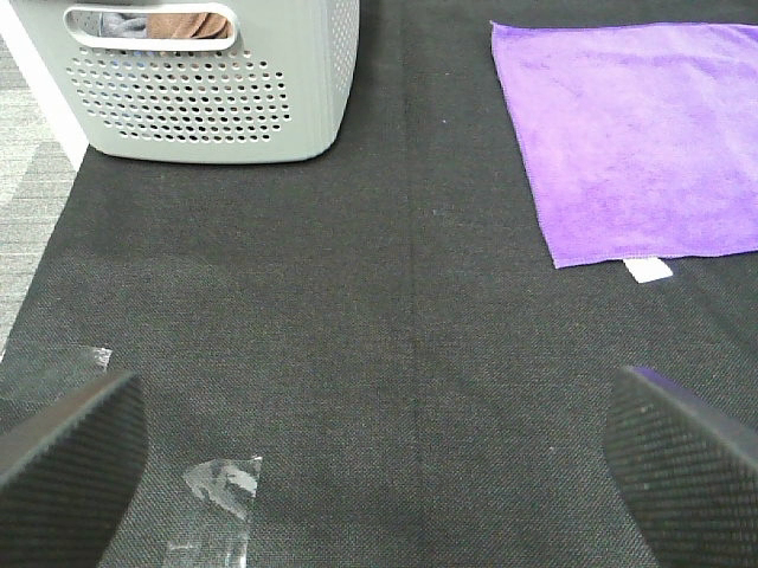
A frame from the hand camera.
Q1. What is the Euclidean distance from the gripper fingertips to the tag seen at <649, 270>? Tell me briefly.
A1. 33.0 centimeters away.

